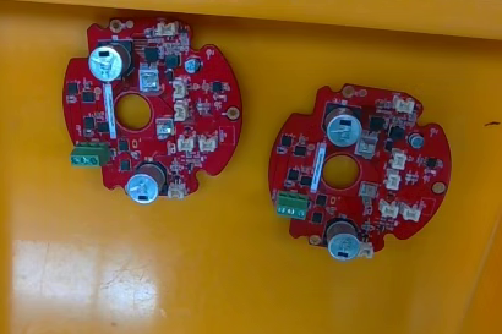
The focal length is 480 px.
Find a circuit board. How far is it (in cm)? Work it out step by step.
Location: (403, 176)
Edges: (281, 129), (436, 210)
Span in pixels = √((436 - 281)² + (210 - 129)²) = 175 px
Real span ≈ 9.1 cm
Distance from the camera = focal length × real span / span in pixels = 480 × 9.1 / 175 = 25.0 cm
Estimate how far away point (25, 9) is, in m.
0.23
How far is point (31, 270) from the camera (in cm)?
28.6
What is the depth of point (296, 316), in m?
0.29
